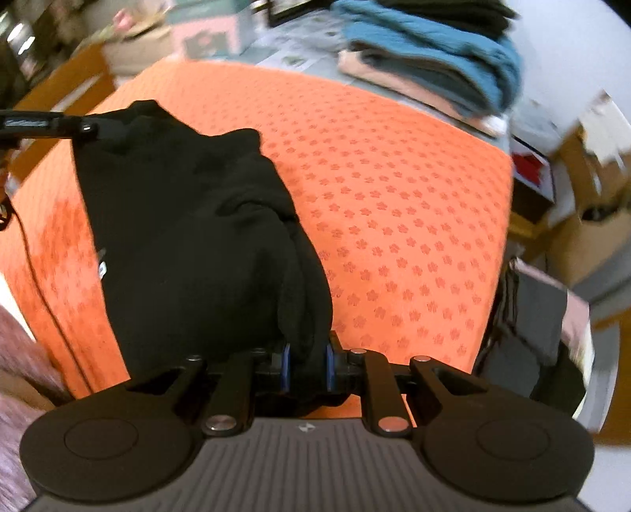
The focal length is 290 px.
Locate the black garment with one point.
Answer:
(189, 236)

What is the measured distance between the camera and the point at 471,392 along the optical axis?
6.6cm

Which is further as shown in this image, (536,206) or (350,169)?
(536,206)

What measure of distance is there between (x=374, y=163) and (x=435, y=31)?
24.4 cm

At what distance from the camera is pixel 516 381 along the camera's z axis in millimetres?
464

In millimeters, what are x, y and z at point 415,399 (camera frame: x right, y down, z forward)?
(32, 40, 78)

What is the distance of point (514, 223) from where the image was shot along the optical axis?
0.742m

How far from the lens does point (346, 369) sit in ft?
0.309

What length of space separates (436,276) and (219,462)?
0.931 feet

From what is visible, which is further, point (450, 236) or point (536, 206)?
point (536, 206)

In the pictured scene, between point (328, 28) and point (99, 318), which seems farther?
point (328, 28)

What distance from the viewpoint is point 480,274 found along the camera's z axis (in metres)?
0.284

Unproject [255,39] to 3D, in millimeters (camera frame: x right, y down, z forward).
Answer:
(-131, -563, 552)

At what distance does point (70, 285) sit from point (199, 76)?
0.456 m

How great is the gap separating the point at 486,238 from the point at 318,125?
0.273m

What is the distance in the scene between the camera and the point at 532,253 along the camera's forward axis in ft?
2.544

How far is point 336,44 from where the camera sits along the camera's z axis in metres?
0.531

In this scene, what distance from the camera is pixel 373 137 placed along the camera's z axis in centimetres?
37.4
